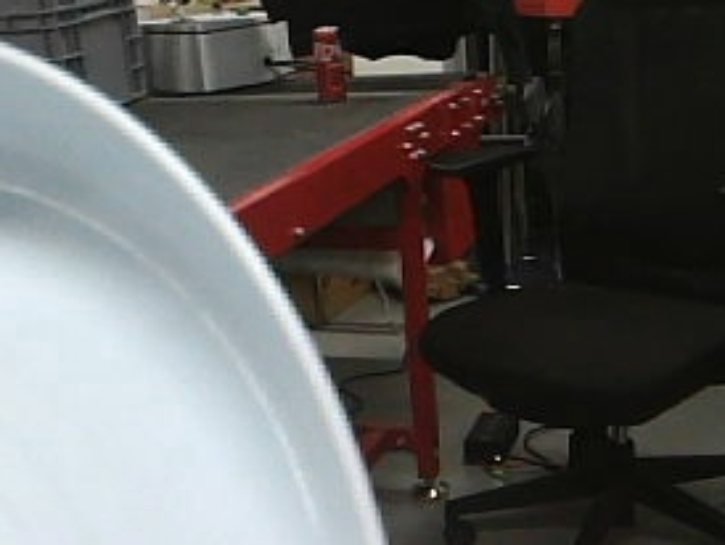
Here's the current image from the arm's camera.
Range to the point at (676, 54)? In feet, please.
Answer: 7 feet.
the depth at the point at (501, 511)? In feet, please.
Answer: 8 feet.
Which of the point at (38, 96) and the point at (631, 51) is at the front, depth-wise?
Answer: The point at (38, 96).
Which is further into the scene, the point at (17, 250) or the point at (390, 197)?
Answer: The point at (390, 197).
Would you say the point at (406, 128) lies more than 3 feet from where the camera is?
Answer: Yes.
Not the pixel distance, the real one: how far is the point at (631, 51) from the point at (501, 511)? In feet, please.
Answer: 3 feet.
